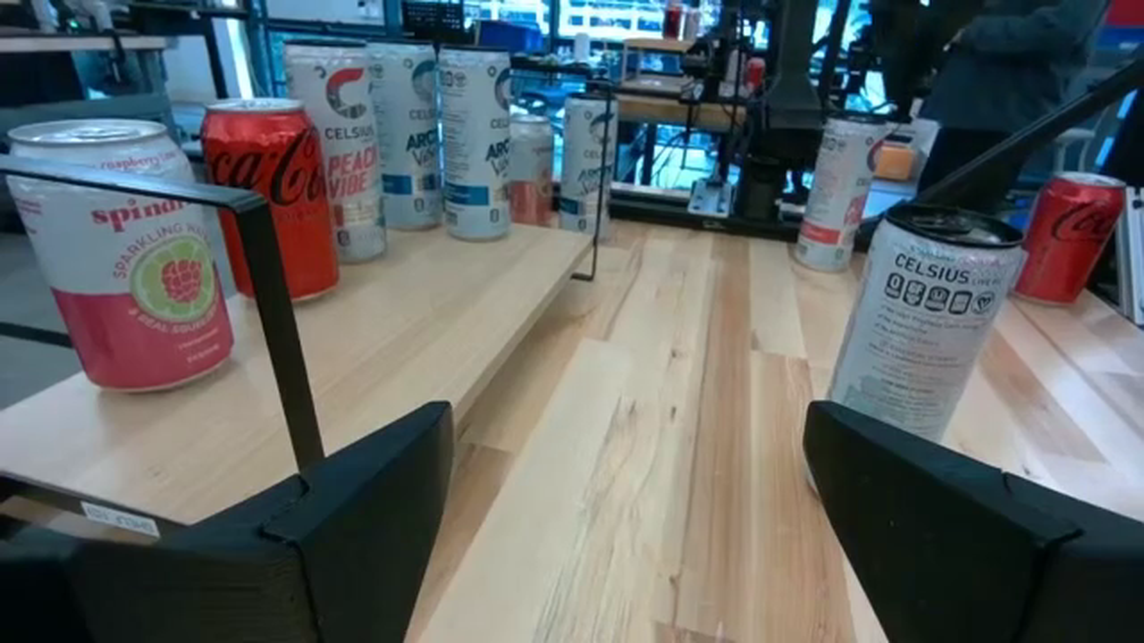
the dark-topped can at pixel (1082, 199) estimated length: 12.4 cm.
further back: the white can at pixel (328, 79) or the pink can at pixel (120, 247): The white can.
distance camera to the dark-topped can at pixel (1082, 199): 52.8 cm.
